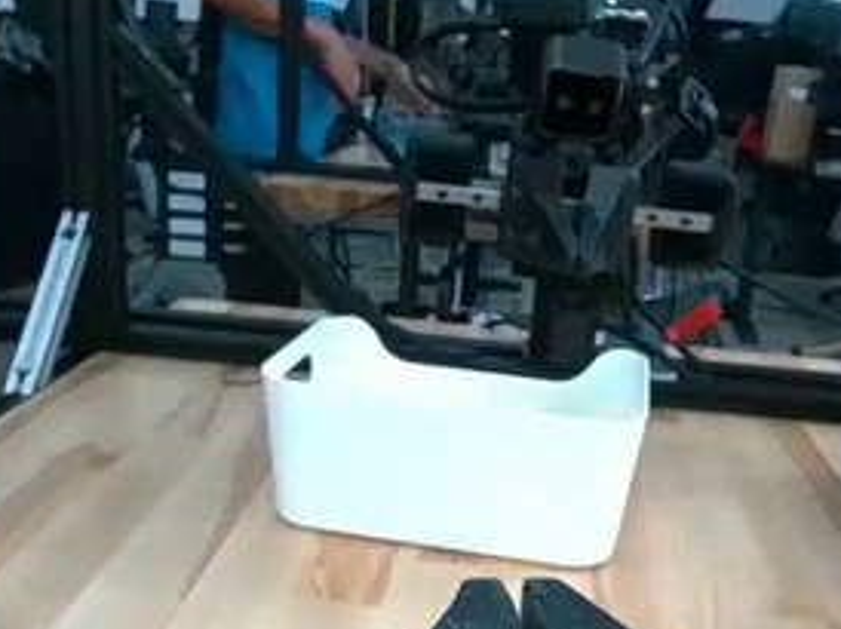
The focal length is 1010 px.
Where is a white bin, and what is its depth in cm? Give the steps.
Pixel: (431, 455)
Opposite edges: (268, 418), (634, 463)
Size in pixels = √((634 − 268)² + (463 − 418)²) = 369 px
Physical size ≈ 17.9 cm
Depth = focal length × physical size / size in pixels = 1010 × 17.9 / 369 = 49.0 cm
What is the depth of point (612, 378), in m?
0.581
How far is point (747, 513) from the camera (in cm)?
58.1
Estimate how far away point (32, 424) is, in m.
0.630
